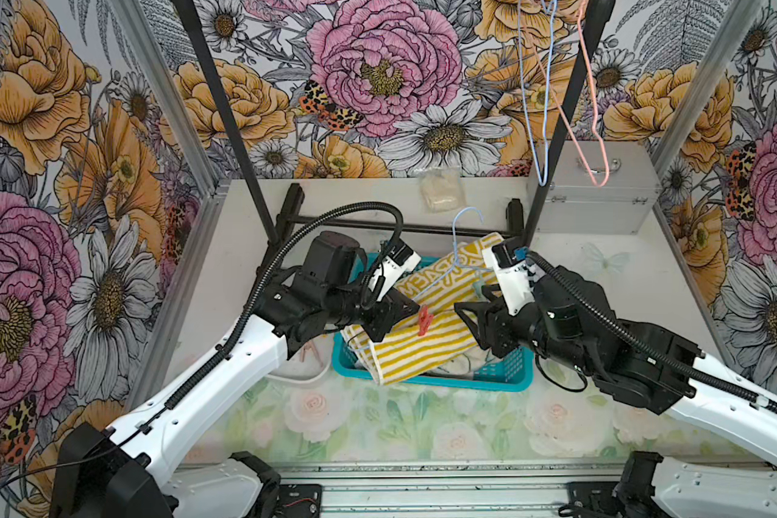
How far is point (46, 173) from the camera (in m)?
0.716
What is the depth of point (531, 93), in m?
1.072
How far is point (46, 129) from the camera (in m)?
0.713
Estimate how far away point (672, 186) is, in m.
1.192
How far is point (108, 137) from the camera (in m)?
0.858
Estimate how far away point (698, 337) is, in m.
0.971
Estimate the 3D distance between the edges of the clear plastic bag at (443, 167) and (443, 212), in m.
0.136
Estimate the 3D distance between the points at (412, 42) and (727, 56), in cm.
66.1
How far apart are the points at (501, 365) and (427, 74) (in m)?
0.642
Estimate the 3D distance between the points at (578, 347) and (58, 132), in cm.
83.2
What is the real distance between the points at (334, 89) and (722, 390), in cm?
91.0
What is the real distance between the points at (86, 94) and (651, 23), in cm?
108.6
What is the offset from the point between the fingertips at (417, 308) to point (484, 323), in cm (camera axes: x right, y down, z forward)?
8.4, -1.1, -16.5
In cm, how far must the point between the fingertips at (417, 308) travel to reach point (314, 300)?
21.2
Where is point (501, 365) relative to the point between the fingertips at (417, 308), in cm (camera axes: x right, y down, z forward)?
16.5, 13.8, 14.4
